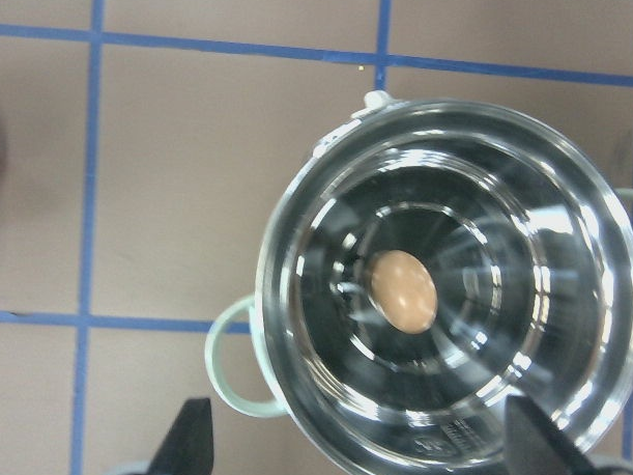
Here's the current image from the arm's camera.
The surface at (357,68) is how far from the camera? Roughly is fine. 17 inches.
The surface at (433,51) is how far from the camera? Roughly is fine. 17 inches.
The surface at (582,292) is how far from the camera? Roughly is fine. 14 inches.
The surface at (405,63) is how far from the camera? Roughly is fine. 17 inches.
